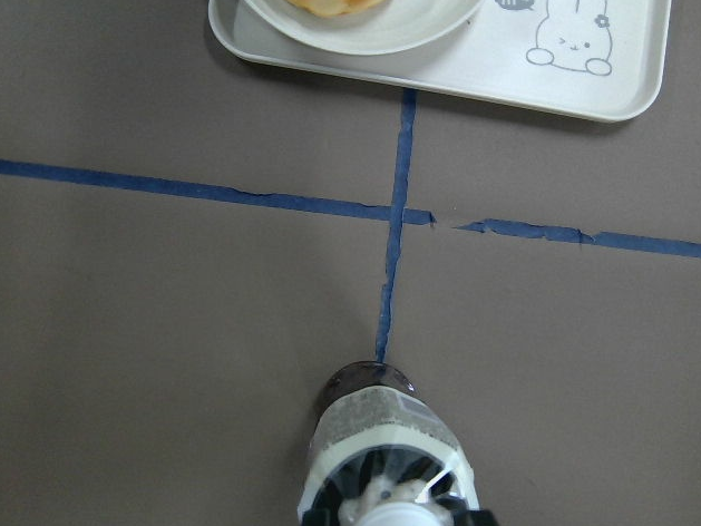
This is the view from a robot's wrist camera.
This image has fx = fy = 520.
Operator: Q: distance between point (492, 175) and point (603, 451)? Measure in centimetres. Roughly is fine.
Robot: 20
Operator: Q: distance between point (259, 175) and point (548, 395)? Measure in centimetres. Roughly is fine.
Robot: 24
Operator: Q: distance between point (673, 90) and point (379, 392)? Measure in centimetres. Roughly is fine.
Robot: 31
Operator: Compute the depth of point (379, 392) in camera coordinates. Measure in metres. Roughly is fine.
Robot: 0.23
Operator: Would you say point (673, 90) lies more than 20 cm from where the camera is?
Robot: Yes.
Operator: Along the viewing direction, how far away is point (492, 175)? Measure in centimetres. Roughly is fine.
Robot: 35
